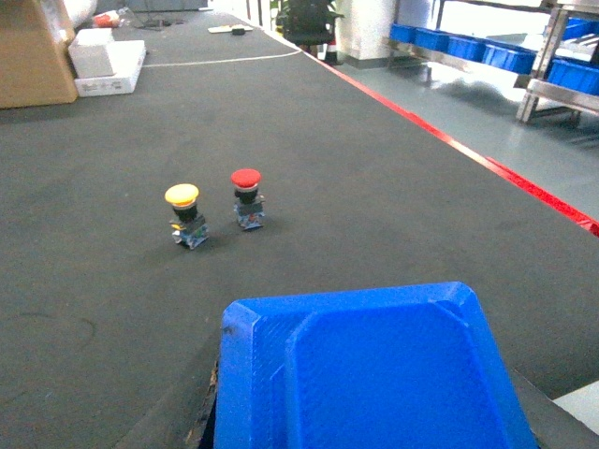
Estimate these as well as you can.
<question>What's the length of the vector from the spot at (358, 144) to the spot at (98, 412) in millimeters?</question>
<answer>636 millimetres</answer>
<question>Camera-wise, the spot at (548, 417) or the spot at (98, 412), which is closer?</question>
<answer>The spot at (548, 417)</answer>
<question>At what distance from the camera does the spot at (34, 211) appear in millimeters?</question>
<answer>575 millimetres</answer>
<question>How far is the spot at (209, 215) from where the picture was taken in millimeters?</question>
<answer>558 millimetres</answer>
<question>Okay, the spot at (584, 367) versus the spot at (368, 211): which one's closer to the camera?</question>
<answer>The spot at (584, 367)</answer>
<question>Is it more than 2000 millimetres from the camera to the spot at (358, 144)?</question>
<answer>No</answer>
